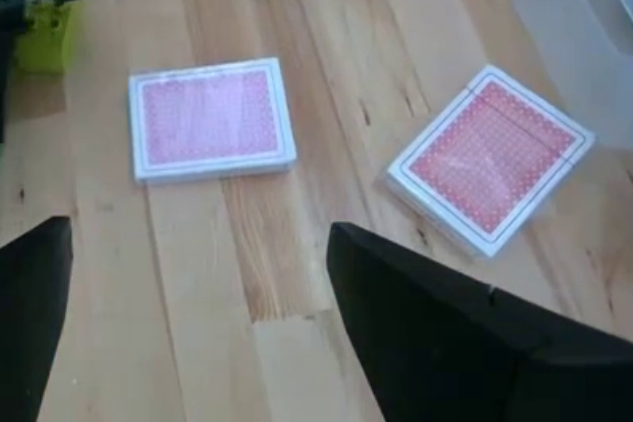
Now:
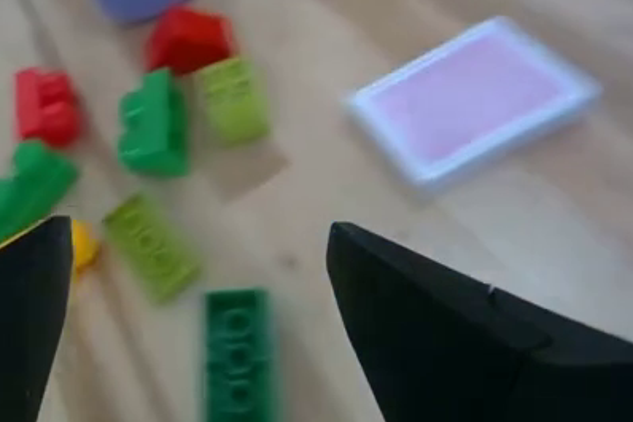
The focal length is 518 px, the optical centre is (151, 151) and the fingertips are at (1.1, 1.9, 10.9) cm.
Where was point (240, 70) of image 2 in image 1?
[64, 11]
